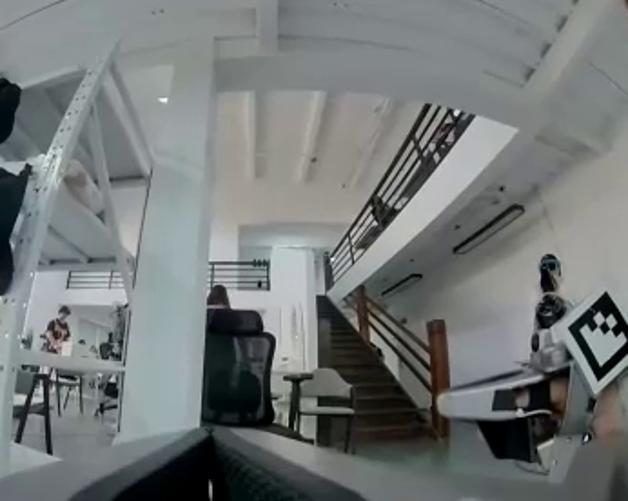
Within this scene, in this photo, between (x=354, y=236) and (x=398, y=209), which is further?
(x=354, y=236)

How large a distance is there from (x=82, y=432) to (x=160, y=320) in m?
2.74

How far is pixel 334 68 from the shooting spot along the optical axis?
1624 millimetres

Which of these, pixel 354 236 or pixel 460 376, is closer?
pixel 460 376

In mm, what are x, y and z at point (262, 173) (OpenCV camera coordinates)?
(-1343, -2163, 7556)

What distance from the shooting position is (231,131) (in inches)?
242.66

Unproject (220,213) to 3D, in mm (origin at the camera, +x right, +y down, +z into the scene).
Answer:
(-2433, -1056, 7088)

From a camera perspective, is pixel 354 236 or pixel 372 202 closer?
pixel 372 202

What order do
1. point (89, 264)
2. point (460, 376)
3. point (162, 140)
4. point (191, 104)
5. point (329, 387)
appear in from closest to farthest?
point (89, 264), point (162, 140), point (191, 104), point (329, 387), point (460, 376)

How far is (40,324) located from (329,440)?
18.754 feet

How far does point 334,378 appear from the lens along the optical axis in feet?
8.33

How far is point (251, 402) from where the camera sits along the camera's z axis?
141.0 centimetres

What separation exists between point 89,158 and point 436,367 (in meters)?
3.57

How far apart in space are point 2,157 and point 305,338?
283.9cm

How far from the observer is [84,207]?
0.57 meters

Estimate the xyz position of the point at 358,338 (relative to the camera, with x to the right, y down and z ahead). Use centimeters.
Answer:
(86.7, 158.1, 506.4)

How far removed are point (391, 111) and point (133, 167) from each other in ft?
19.93

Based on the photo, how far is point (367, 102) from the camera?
5797 mm

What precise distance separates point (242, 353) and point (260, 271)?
563.6cm

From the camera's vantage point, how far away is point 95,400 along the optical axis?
9.677ft

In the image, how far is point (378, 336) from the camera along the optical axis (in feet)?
16.23

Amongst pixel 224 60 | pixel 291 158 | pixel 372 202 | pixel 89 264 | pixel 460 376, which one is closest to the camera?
pixel 89 264

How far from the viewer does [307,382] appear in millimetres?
2536
